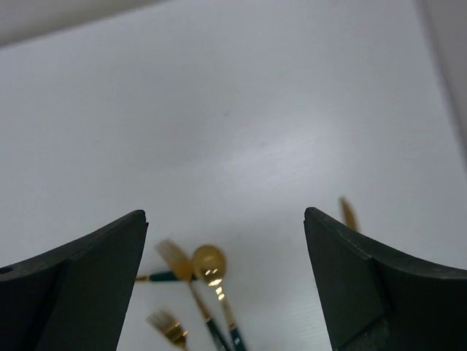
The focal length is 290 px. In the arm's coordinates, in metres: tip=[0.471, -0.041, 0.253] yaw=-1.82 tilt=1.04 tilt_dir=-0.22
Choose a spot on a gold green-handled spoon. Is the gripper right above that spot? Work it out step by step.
Gold green-handled spoon: at (209, 265)
Where the gripper would land: (243, 221)
Gap right in the image ~ -0.042 m
Gap up in the image ~ -0.053 m
Image right, in the arm's axes = (cos(yaw), sin(yaw)) = (cos(-1.82), sin(-1.82)) = (-0.247, -0.969)
Image up, in the arm's axes = (-sin(yaw), cos(yaw)) = (0.969, -0.247)
Move = gap right * image right + gap up * image up = -0.042 * (-0.247, -0.969) + (-0.053) * (0.969, -0.247) = (-0.041, 0.054) m
Goal = tip + move = (0.471, -0.041) + (-0.041, 0.054) = (0.430, 0.013) m
Length of the move = sqrt((-0.041)**2 + 0.054**2) = 0.068 m
Lined up (within 0.02 m)? 0.068 >= 0.02, so no
